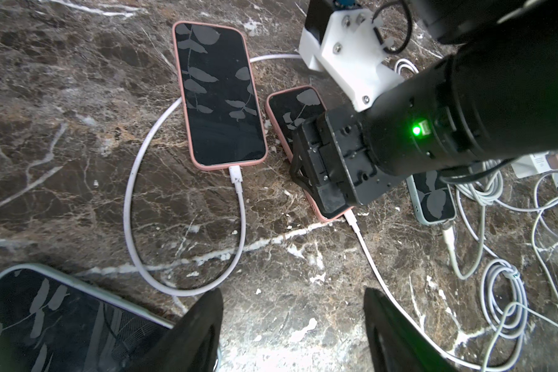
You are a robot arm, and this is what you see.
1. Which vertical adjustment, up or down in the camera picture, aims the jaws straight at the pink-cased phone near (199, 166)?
up
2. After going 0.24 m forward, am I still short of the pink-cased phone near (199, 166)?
no
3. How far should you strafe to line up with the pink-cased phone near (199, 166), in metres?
left: 0.084
